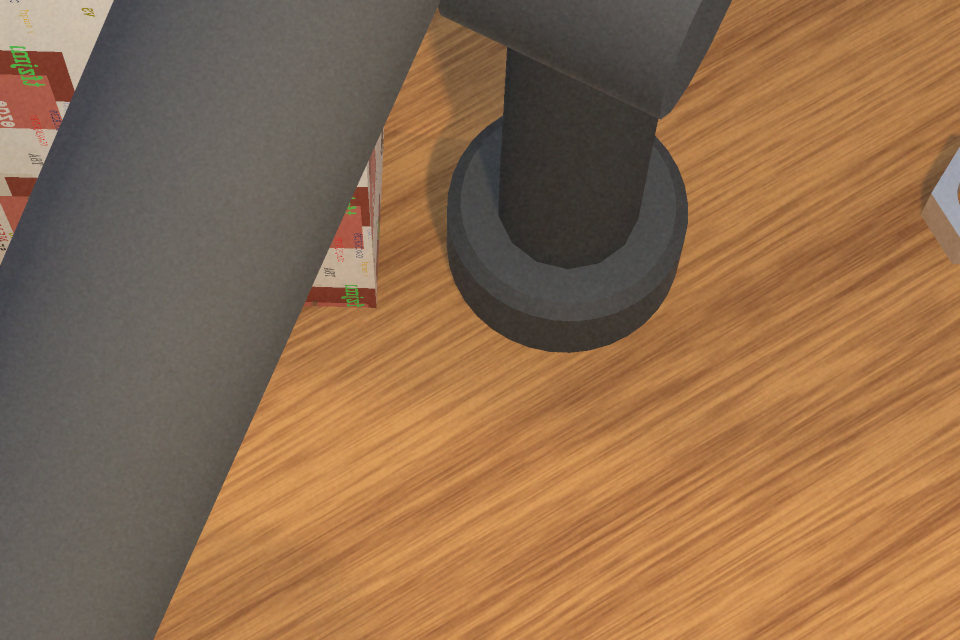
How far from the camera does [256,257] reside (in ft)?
1.038

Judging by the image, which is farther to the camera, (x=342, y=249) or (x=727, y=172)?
(x=727, y=172)

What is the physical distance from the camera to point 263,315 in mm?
321

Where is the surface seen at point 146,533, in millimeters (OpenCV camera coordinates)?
(-46, 30, 323)

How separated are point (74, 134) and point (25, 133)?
289 mm

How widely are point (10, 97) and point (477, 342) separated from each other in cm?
18.4

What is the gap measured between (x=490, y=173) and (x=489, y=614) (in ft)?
0.427

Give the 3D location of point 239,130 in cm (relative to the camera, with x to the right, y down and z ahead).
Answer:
(-3.2, -2.5, 31.0)

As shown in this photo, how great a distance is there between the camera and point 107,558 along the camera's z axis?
32.1cm

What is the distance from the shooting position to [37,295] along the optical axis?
1.041 ft

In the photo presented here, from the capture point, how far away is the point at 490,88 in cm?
73.9

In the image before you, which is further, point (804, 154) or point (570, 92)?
point (804, 154)

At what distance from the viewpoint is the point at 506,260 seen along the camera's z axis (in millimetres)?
681

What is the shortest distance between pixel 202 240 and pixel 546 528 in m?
0.387

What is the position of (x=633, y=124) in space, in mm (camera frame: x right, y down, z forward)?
(40, -50, 599)

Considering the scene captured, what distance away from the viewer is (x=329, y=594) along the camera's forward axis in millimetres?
680

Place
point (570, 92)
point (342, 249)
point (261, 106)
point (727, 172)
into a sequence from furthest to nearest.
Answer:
point (727, 172) > point (342, 249) > point (570, 92) > point (261, 106)

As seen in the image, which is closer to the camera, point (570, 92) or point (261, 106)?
point (261, 106)

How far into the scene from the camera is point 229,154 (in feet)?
1.018

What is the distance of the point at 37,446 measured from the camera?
0.316 metres

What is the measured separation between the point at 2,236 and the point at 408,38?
36.8 centimetres

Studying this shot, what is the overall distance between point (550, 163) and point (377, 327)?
0.115 m

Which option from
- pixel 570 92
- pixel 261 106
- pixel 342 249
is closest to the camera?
pixel 261 106
